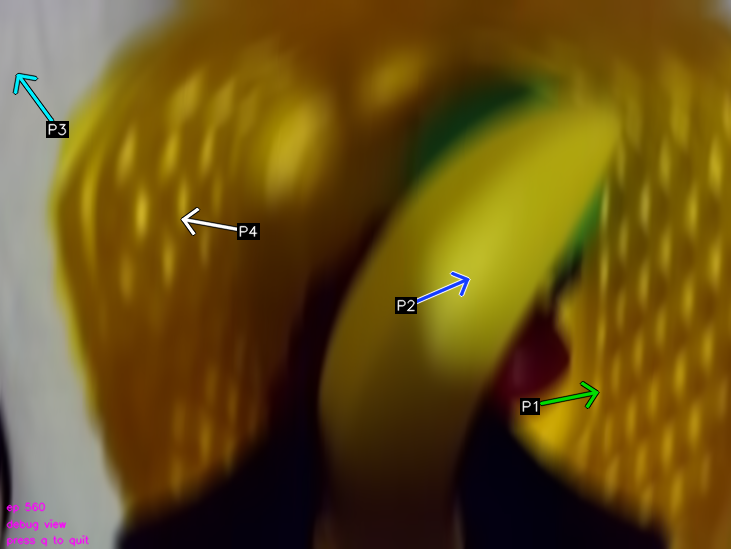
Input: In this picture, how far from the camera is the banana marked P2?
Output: 9.0 cm
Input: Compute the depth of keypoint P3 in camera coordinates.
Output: 19.4 cm
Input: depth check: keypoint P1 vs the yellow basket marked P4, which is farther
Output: keypoint P1
